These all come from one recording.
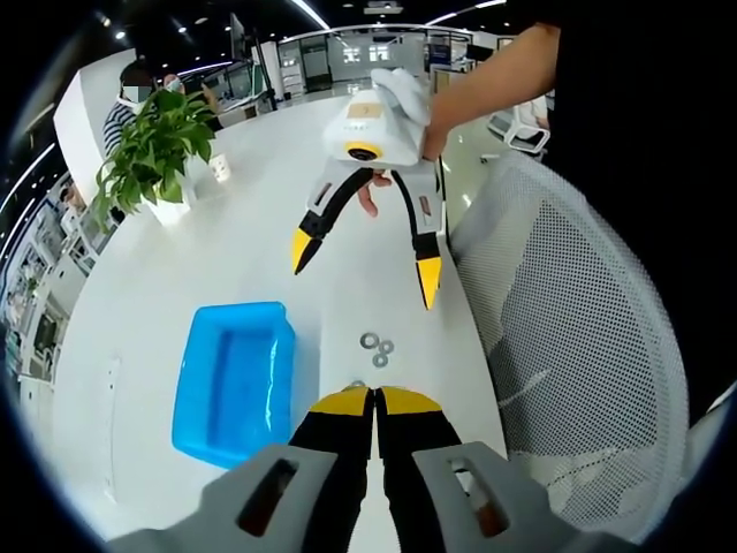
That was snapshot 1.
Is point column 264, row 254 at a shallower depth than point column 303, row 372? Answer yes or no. No
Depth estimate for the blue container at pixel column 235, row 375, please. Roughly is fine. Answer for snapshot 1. About 23 centimetres
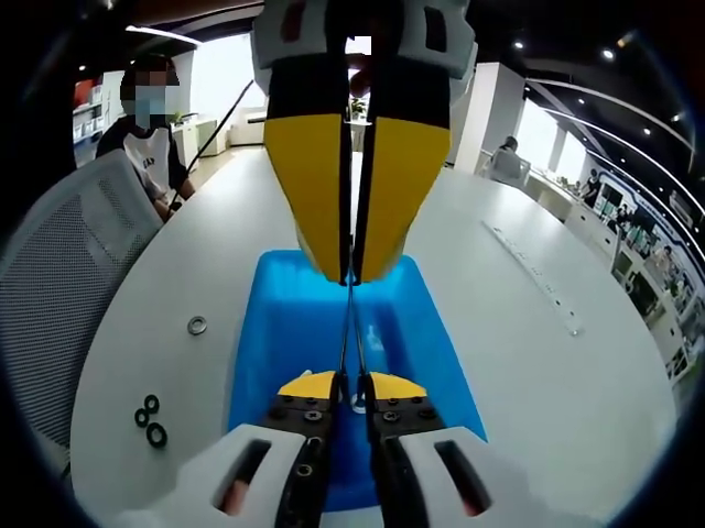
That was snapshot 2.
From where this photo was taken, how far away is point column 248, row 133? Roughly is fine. About 364 centimetres
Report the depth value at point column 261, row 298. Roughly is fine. About 15 centimetres
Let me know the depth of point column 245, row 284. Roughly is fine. About 21 centimetres
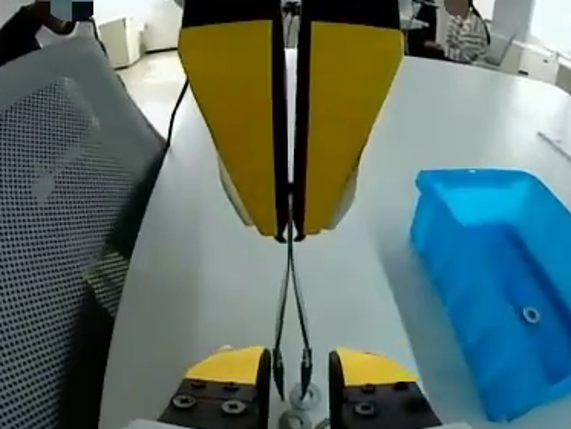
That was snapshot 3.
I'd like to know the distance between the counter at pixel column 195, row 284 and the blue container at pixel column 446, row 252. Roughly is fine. About 16 centimetres
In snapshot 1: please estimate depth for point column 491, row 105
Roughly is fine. About 20 centimetres
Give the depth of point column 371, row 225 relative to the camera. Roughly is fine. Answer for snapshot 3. About 24 centimetres
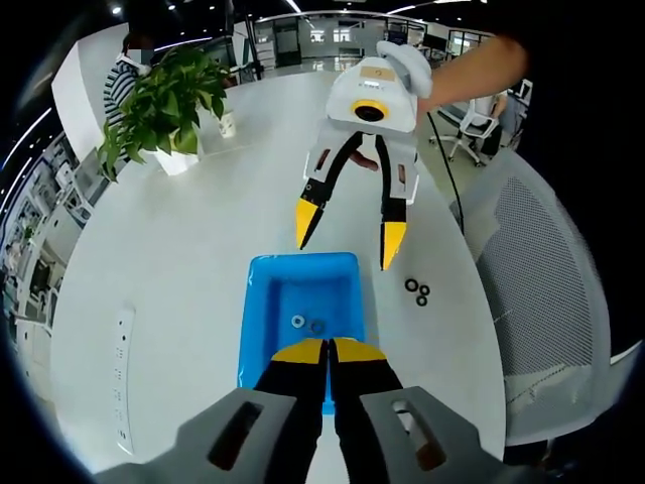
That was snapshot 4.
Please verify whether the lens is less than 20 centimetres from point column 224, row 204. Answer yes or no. No
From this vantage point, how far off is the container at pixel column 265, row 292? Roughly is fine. About 25 centimetres
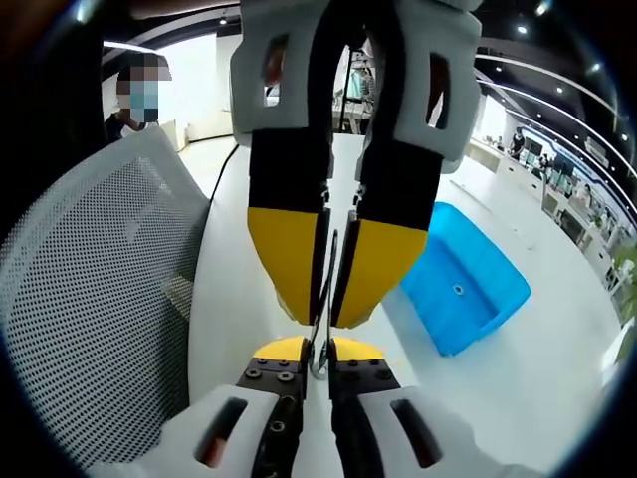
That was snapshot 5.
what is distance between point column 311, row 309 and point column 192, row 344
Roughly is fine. About 13 centimetres
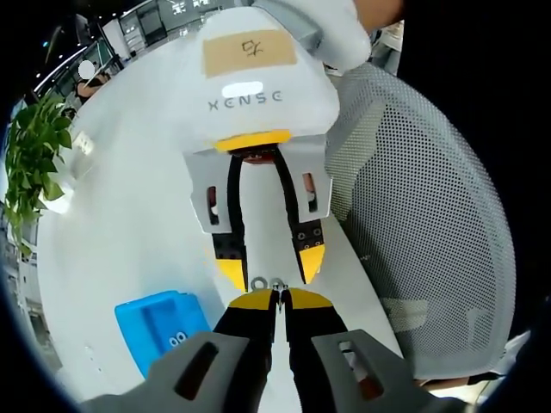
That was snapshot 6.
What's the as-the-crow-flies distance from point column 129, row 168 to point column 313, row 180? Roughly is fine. About 36 centimetres
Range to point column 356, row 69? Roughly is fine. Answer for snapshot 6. About 14 centimetres
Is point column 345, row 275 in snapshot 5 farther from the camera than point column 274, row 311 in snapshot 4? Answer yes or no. No
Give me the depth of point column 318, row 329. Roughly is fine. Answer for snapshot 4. About 23 centimetres
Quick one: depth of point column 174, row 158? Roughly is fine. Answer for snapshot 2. About 60 centimetres
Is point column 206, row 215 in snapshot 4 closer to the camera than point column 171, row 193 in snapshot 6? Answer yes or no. No
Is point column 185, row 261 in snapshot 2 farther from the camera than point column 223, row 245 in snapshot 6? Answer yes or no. Yes
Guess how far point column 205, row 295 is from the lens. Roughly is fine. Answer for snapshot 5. About 17 centimetres
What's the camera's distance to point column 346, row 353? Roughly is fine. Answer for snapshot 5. About 9 centimetres
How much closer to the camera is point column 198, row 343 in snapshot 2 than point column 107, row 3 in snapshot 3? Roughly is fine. 312 centimetres
